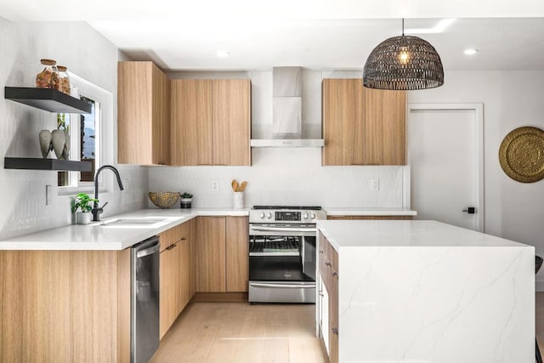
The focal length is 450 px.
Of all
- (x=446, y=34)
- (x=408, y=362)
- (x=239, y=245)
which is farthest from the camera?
(x=239, y=245)

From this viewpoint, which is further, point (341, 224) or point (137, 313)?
point (341, 224)

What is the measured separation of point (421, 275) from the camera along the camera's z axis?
2.15 meters

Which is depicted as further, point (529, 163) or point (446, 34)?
point (529, 163)

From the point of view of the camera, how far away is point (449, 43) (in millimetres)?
3891

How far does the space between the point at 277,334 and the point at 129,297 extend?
1.47 meters

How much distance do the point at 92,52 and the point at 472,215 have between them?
13.6 ft

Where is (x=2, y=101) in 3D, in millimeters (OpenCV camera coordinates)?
(-1414, -420, 2348)

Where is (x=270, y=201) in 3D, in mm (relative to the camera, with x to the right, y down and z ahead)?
(-14, 217, 4965)

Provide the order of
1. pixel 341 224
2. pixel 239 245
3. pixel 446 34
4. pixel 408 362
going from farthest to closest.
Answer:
pixel 239 245 > pixel 446 34 > pixel 341 224 > pixel 408 362

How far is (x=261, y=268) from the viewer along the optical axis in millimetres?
4363

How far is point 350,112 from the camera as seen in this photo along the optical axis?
462cm

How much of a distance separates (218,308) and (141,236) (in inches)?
77.9

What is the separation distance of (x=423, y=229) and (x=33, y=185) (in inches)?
93.6

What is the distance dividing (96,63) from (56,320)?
6.82ft

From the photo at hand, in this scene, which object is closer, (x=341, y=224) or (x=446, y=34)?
(x=341, y=224)

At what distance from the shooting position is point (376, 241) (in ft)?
7.50

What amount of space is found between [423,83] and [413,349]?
5.18 feet

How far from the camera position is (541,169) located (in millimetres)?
4887

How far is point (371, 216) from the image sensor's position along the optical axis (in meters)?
4.37

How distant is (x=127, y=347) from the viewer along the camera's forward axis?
7.95 ft

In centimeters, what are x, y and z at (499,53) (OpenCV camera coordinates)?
(215, -121, 423)

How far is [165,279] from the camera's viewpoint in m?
3.29
